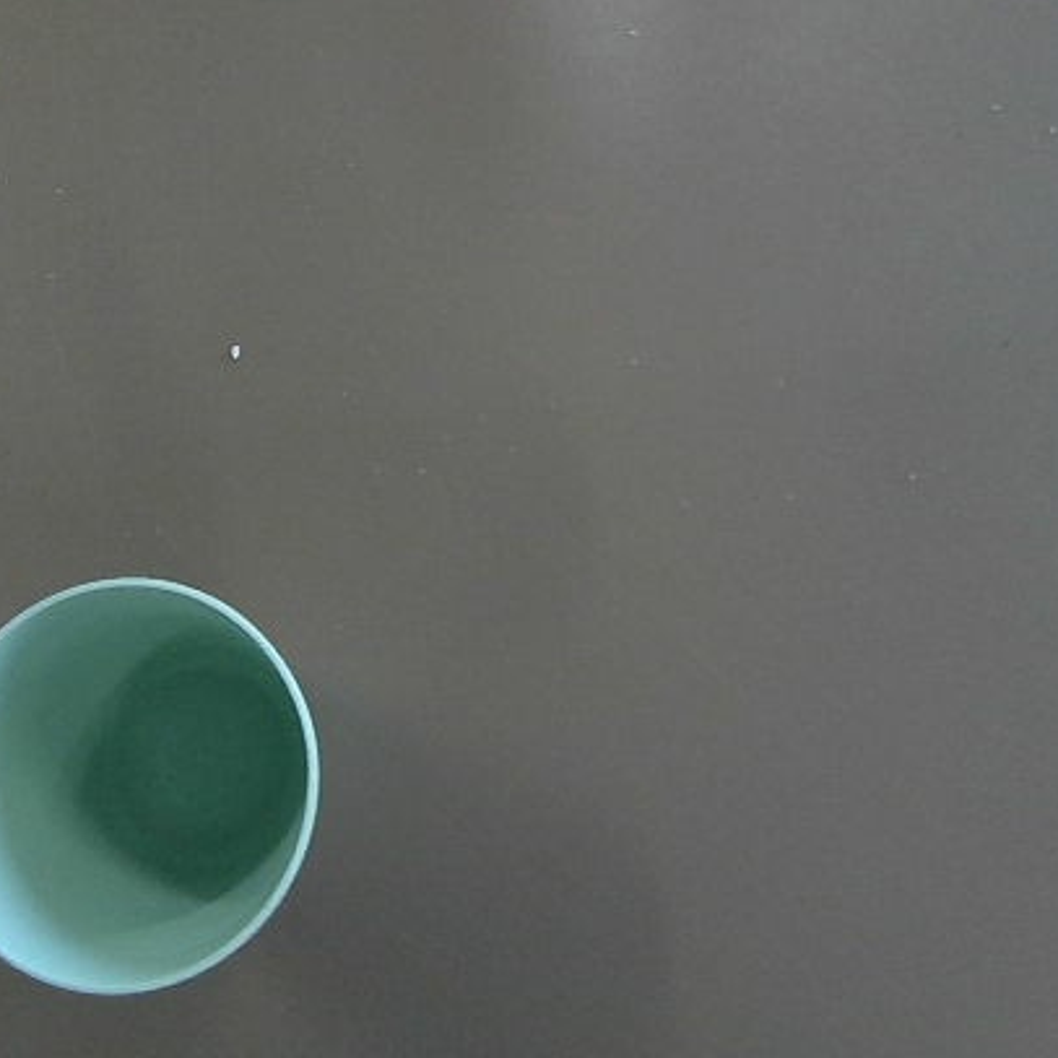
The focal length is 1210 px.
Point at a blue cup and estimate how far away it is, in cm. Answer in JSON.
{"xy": [123, 747], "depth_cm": 30.4}
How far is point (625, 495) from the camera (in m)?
0.316
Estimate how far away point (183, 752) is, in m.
0.305
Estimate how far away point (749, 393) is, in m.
0.321
